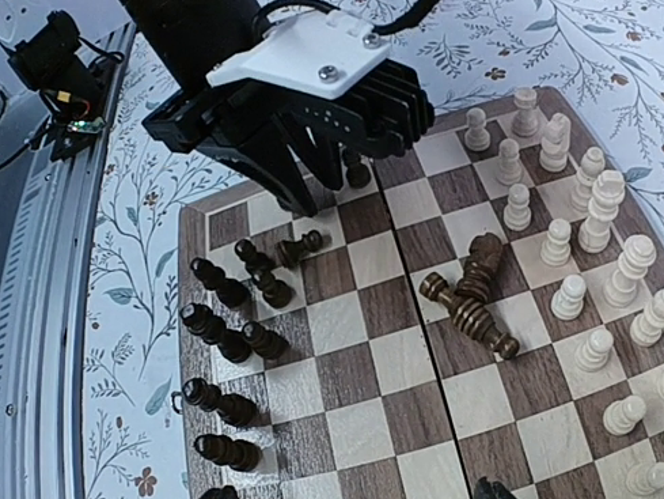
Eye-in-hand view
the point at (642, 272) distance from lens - 17.5cm
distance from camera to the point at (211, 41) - 19.4cm
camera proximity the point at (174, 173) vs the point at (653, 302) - the point at (653, 302)
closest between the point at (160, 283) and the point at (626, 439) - the point at (626, 439)
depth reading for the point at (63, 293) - 36.4cm
